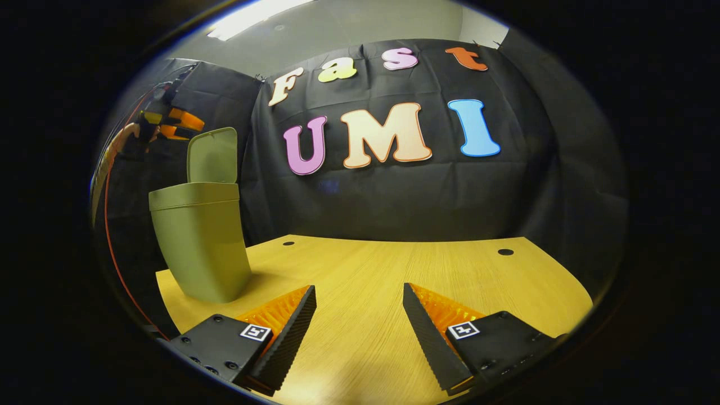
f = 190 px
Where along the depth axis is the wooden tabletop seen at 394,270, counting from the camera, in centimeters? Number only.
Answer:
45.9
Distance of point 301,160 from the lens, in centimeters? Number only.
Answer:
88.1
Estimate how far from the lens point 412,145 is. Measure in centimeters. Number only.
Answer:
63.9
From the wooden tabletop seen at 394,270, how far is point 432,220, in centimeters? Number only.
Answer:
31.3
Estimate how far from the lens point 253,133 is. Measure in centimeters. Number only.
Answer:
105.3
